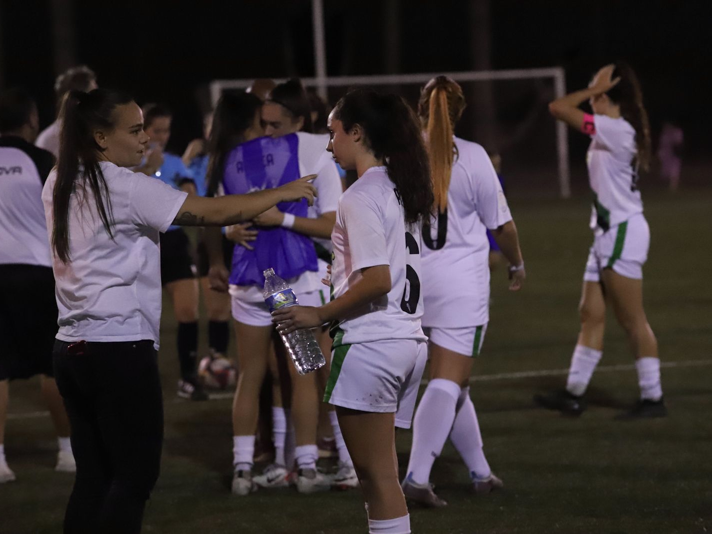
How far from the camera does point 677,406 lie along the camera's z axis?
14.5 meters

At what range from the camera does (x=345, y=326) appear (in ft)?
25.1

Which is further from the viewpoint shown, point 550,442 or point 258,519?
point 550,442

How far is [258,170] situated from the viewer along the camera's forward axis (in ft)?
36.1

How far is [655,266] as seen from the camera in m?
29.0

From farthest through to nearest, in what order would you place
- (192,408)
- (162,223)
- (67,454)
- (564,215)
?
(564,215) > (192,408) > (67,454) > (162,223)

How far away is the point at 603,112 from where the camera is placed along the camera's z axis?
14164 mm

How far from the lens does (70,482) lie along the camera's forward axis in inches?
472

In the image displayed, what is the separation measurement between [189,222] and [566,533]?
3054mm

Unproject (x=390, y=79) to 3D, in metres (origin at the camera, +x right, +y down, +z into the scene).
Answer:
(0.77, -4.20, 50.63)

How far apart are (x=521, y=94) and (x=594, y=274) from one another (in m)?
41.6

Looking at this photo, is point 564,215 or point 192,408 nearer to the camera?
point 192,408

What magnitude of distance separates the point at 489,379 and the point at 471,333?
232 inches

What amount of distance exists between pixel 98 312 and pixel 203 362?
9.28 meters

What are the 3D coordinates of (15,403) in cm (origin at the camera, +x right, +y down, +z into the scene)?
(-244, 98, 1623)

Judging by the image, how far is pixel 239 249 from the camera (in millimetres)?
11266

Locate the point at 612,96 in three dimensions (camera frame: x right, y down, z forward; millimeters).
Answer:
(1601, -1064, 14110)

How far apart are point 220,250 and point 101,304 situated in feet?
13.0

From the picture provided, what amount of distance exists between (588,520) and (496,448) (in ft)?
8.84

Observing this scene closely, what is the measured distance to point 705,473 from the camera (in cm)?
1145

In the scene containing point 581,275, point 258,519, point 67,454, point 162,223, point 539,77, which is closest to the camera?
point 162,223

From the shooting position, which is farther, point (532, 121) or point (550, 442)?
point (532, 121)

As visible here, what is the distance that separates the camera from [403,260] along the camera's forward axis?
25.6 feet
